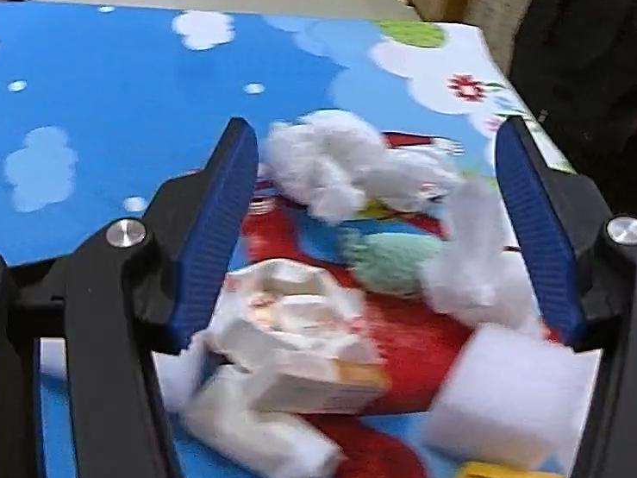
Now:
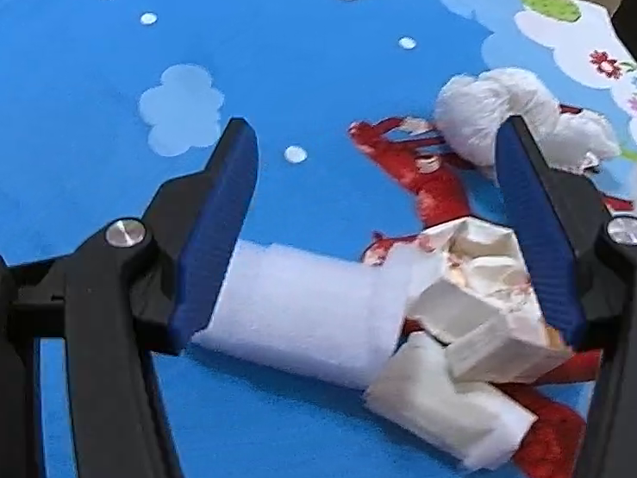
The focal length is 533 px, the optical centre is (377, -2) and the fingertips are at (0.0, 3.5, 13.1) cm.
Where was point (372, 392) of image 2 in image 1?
[188, 418]
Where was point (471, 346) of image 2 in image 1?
[255, 381]
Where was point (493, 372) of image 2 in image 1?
[288, 404]
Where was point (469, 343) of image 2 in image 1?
[254, 379]
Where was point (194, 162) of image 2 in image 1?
[50, 213]
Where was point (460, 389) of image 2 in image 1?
[260, 419]
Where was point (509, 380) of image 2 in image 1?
[318, 411]
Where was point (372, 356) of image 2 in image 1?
[190, 385]
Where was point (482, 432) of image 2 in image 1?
[280, 460]
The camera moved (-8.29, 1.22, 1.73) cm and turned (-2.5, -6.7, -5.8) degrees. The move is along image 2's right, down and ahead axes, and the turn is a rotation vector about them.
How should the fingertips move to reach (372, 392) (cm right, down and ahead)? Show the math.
Match in image 1: (188, 418)
Lens distortion: too large to triangulate
Depth by eye: about 18.0 cm
Right of the camera: about -0.2 cm
Down from the camera: about 16.6 cm
From the fingertips = (right, down, depth) - fingertips = (-0.2, 16.6, 18.0) - (0.0, 3.5, 13.1) = (-0.2, 13.1, 4.9) cm
Is that point where the fingertips would close? no
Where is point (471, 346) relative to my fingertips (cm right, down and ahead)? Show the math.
Match in image 1: (255, 381)
Lens distortion: too large to triangulate
Depth by eye: about 17.7 cm
Right of the camera: about 3.7 cm
Down from the camera: about 13.9 cm
From the fingertips = (right, down, depth) - fingertips = (3.7, 13.9, 17.7) - (0.0, 3.5, 13.1) = (3.7, 10.4, 4.6) cm
Is that point where the fingertips would close? no
